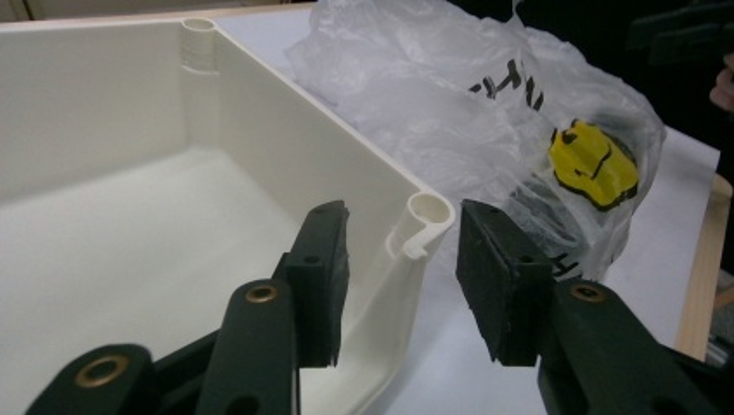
camera-to-point [634, 296] distance ... 258 mm.
straight-line distance point [428, 197] to point [357, 220] ... 46 mm.
estimated 3D distance, point [729, 196] to point [518, 90] ... 361 mm.
farther of point [357, 220] and point [729, 196] ... Point [729, 196].
